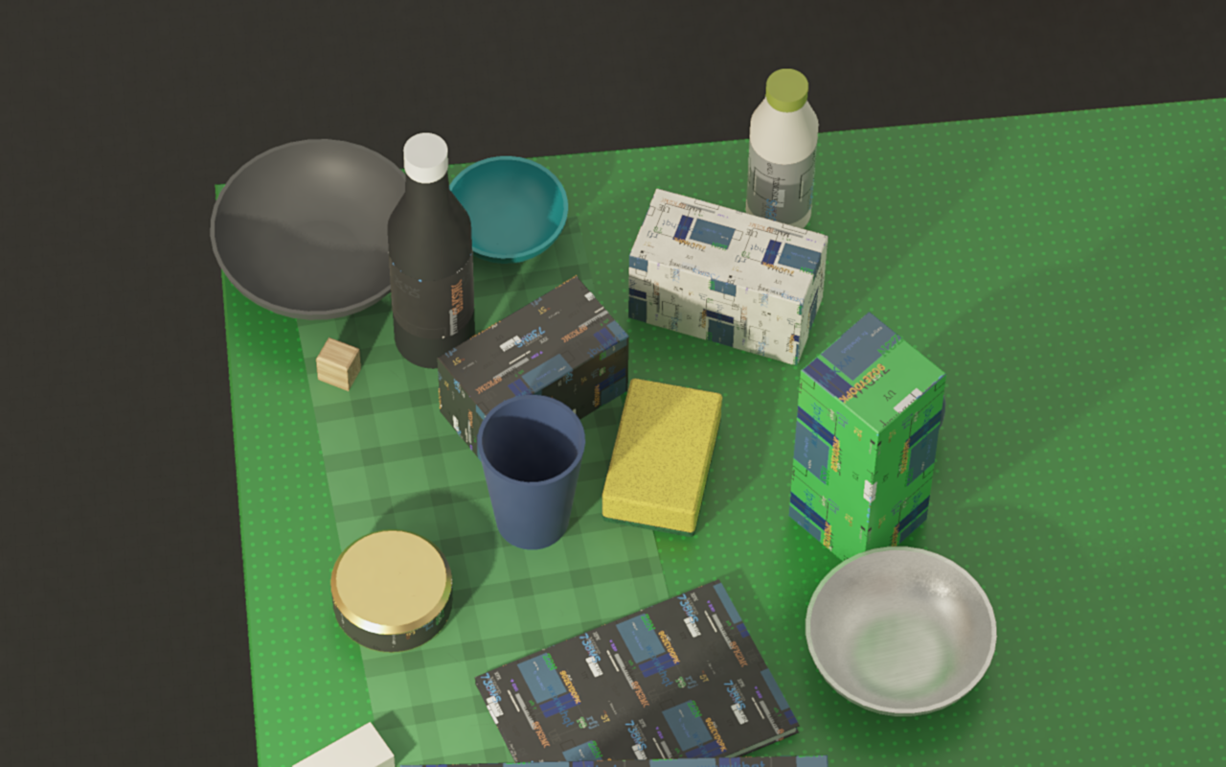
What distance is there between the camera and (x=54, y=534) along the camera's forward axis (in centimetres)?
383.3

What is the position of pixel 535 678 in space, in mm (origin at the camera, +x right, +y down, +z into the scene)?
(-54, 206, 2962)

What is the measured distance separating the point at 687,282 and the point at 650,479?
15.3 centimetres

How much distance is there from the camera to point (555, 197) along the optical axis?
317.6 centimetres

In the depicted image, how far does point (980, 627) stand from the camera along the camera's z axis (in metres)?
2.974

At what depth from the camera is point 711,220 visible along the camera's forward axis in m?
3.089

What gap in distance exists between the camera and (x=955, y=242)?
10.431ft

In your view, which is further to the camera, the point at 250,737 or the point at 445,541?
the point at 250,737

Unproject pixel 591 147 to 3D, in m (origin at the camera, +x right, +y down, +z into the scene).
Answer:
(-0.021, -0.227, 4.071)

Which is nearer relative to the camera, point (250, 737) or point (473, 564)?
point (473, 564)

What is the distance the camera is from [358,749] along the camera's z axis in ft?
9.590

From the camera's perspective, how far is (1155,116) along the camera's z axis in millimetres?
3244

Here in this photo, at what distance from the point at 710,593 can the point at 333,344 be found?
13.24 inches

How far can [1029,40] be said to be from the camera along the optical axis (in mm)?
4144

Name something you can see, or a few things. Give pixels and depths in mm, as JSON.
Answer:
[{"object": "block", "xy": [338, 363], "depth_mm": 3080}]

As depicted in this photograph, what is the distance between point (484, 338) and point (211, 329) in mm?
957

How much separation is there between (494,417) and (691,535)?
0.174 m
